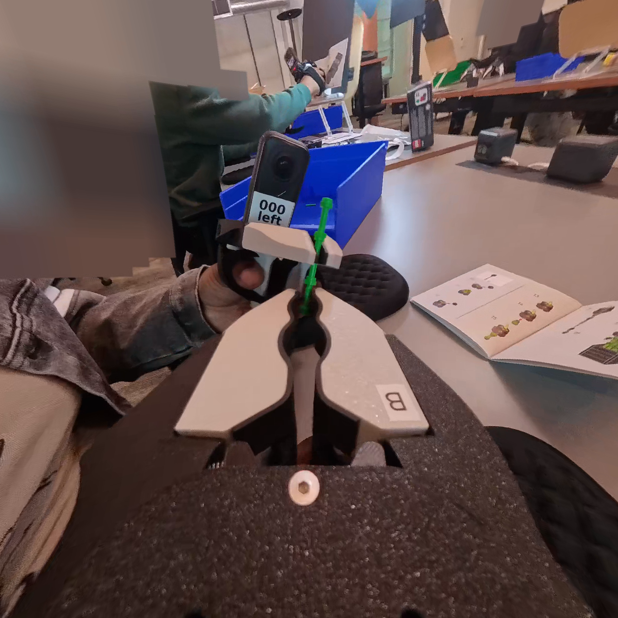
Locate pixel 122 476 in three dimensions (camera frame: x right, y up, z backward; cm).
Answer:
(-3.9, -3.5, -5.5)

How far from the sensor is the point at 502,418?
0.188m

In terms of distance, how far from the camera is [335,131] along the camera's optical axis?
140.6 cm

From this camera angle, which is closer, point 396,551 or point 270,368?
point 396,551

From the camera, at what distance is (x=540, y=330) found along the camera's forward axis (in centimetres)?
23.4

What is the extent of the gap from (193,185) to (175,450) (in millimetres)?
996

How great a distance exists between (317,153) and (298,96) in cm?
48.7

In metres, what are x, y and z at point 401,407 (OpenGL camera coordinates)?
(0.025, -0.027, -0.070)

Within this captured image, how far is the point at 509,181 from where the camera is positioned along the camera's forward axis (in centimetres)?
50.5

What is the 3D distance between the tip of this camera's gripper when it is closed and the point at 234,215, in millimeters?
373

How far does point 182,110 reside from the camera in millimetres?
726

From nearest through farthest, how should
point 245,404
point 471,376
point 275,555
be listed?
point 275,555
point 245,404
point 471,376

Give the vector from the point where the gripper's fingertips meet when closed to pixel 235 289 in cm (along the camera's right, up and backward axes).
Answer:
(-4.7, 0.5, -2.7)

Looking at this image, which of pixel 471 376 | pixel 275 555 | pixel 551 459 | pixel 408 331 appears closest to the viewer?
pixel 275 555

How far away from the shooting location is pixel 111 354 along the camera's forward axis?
243 millimetres

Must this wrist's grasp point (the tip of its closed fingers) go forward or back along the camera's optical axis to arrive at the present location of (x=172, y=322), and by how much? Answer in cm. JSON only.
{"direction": "forward", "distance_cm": 8.9}

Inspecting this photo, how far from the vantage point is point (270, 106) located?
80.1cm

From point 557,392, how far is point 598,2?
7.048 feet

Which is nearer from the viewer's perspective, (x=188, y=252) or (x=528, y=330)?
(x=528, y=330)

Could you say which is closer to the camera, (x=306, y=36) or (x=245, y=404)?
(x=245, y=404)

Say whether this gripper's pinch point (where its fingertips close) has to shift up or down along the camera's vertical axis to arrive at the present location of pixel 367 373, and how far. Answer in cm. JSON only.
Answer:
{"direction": "down", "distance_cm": 2.8}

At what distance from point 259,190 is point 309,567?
244 mm

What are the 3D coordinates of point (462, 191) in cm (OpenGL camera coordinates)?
(30.2, 23.1, -50.9)

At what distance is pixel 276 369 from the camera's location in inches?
3.17

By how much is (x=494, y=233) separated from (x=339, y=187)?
0.780ft

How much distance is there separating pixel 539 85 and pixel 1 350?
7.439 feet

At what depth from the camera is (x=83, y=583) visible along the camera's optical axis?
39 mm
